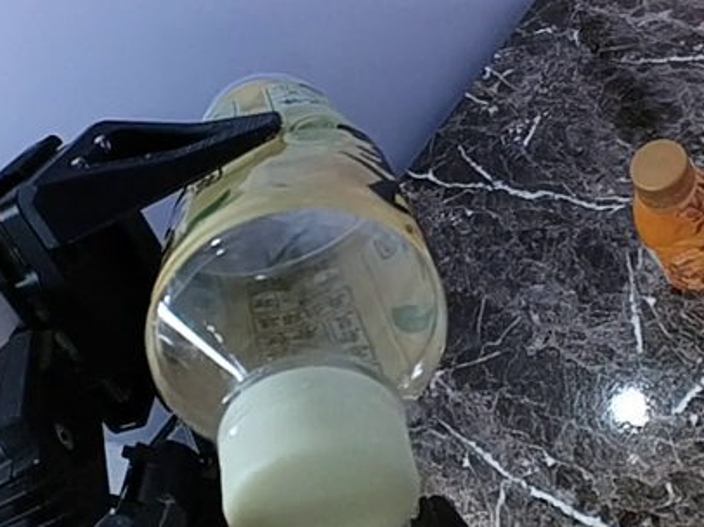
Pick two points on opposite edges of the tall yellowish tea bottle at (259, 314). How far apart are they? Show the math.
Physical span ≈ 6.2 cm
Opposite edges: (152, 297), (444, 345)
Apparent span = √((444 − 152)² + (345 − 297)²) = 296 px
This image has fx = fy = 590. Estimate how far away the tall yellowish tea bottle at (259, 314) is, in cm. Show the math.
Depth = focal length × physical span / apparent span = 590 × 6.2 / 296 = 12.4 cm
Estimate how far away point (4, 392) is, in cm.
12.1
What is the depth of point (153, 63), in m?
0.579
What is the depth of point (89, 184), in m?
0.166
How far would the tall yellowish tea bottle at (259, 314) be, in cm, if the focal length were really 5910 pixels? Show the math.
Depth = focal length × physical span / apparent span = 5910 × 6.2 / 296 = 123.8 cm
